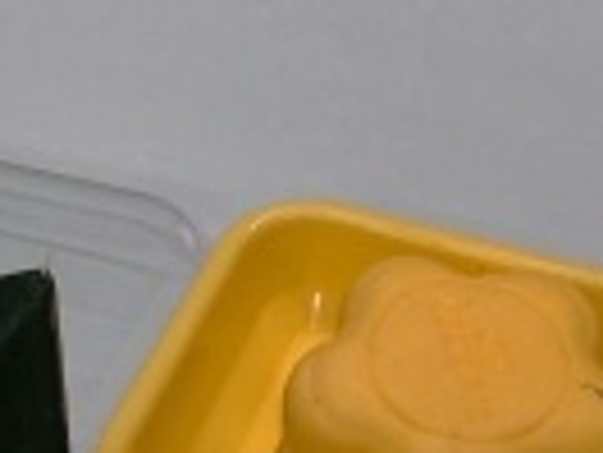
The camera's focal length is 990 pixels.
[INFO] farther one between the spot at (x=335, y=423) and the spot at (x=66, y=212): The spot at (x=66, y=212)
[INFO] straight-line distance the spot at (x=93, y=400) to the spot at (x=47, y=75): 12.8 cm
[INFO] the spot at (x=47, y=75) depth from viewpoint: 31.8 cm
